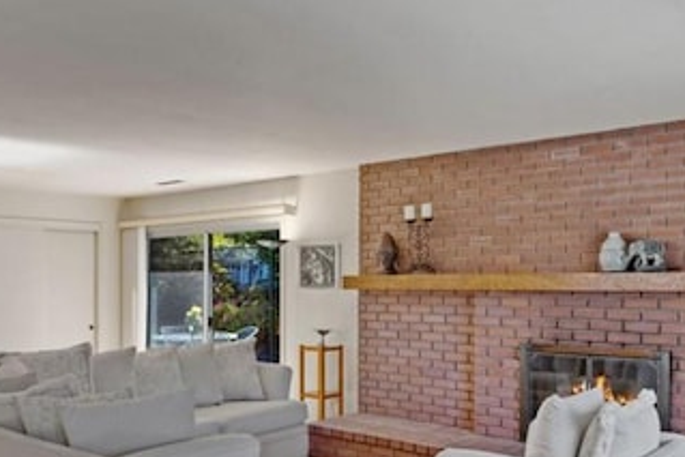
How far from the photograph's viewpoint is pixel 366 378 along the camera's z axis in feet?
20.4

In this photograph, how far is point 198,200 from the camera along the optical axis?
7910 mm

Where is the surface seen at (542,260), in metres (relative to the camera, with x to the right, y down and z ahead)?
(1.36, 0.23, 5.28)

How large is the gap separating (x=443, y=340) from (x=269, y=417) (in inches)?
56.4

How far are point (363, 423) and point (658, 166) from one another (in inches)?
107

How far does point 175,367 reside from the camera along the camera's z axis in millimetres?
5495

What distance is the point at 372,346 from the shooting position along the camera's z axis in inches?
244

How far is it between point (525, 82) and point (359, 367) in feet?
10.5

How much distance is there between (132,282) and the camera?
8.69 meters

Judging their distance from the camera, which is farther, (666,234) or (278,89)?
(666,234)

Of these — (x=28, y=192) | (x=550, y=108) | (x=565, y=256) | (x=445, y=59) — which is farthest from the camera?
(x=28, y=192)

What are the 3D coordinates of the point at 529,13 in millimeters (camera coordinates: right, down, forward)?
(671, -769, 2846)

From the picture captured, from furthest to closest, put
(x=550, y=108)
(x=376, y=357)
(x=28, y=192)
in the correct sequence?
1. (x=28, y=192)
2. (x=376, y=357)
3. (x=550, y=108)

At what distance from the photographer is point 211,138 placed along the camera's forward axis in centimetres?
513

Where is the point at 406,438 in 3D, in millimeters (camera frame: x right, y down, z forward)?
(442, 1454, 5192)

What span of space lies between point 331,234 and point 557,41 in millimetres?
3716

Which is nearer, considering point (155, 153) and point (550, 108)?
point (550, 108)

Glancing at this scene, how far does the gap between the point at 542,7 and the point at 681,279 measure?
2335 mm

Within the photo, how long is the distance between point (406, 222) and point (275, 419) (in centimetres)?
186

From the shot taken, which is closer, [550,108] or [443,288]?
[550,108]

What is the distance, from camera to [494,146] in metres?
5.53

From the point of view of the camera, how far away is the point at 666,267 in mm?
4683

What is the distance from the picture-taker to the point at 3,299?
7698mm
